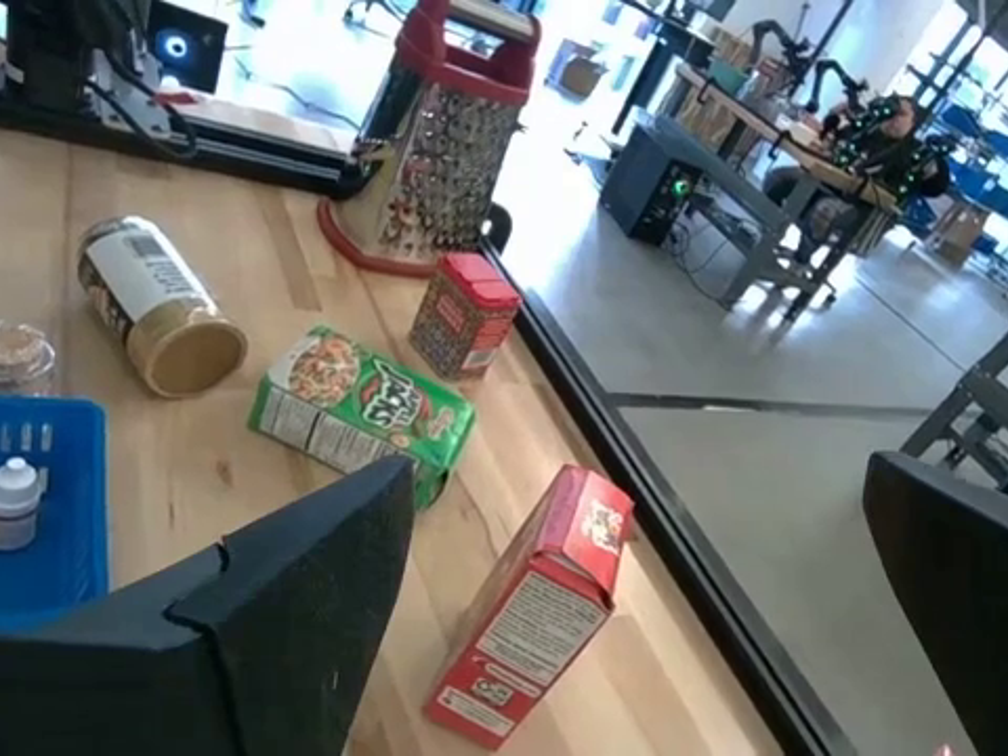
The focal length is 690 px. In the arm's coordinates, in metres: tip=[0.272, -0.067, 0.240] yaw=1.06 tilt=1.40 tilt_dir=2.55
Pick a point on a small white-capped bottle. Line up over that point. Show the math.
Small white-capped bottle: pixel (11, 500)
Where the gripper would land: below the image
Offset right in the image ≈ -0.185 m
Offset up in the image ≈ 0.132 m
Image right, in the arm's axes = (cos(yaw), sin(yaw)) = (cos(1.06), sin(1.06)) = (0.489, 0.872)
Image up, in the arm's axes = (-sin(yaw), cos(yaw)) = (-0.872, 0.489)
Move = offset right * image right + offset up * image up = -0.185 * (0.489, 0.872) + 0.132 * (-0.872, 0.489) = (-0.206, -0.097) m
Goal = tip + move = (0.272, -0.067) + (-0.206, -0.097) = (0.066, -0.164) m
Length of the move = sqrt((-0.206)^2 + (-0.097)^2) = 0.228 m
Lined up to begin with (within 0.02 m)? 0.228 >= 0.02, so no
